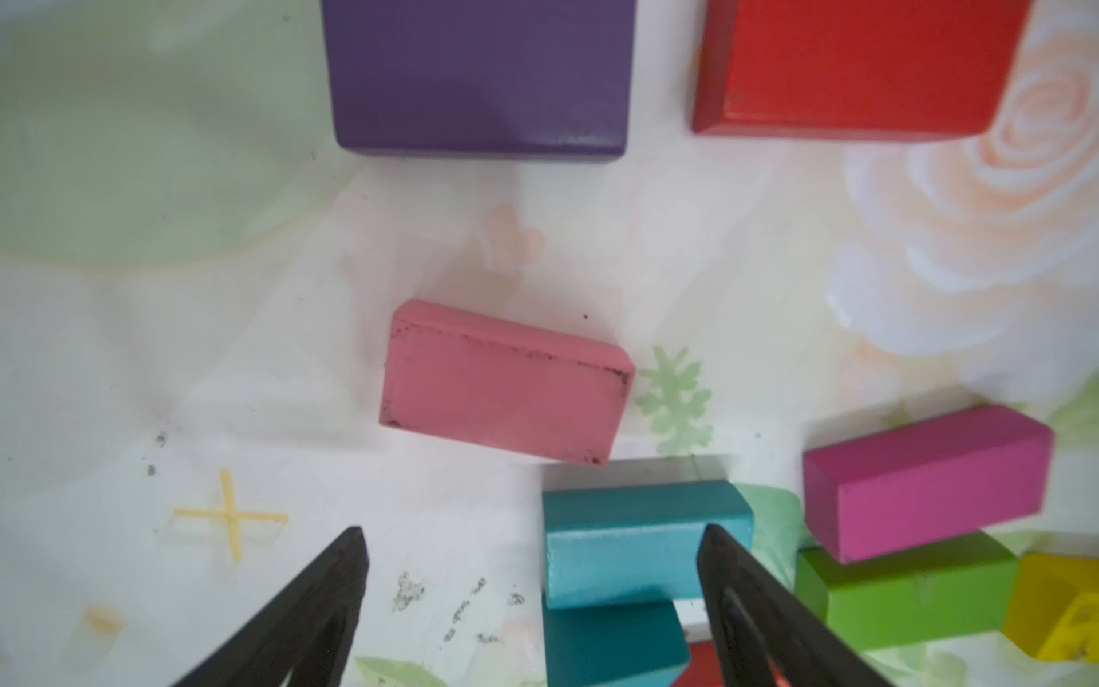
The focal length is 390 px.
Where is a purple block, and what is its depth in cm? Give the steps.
Location: (452, 77)
Endpoints: (329, 79), (629, 79)
Apparent size = 629 - 329 = 300 px
Physical size: about 6.0 cm
Distance from the camera = focal length * physical size / apparent size = 390 * 6.0 / 300 = 7.8 cm
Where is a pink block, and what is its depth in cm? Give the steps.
Location: (490, 382)
Endpoints: (387, 359), (623, 411)
Apparent size = sqrt((623 - 387)^2 + (411 - 359)^2) = 242 px
Physical size: about 5.9 cm
Distance from the camera = focal length * physical size / apparent size = 390 * 5.9 / 242 = 9.5 cm
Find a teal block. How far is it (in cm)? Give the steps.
Location: (624, 537)
Endpoints: (546, 551), (752, 537)
Apparent size = sqrt((752 - 546)^2 + (551 - 537)^2) = 206 px
Physical size: about 6.0 cm
Distance from the camera = focal length * physical size / apparent size = 390 * 6.0 / 206 = 11.4 cm
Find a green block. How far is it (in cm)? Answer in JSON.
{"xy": [929, 592], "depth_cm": 12.4}
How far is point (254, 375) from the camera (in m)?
0.108
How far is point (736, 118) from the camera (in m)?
0.079
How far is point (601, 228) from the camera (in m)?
0.098
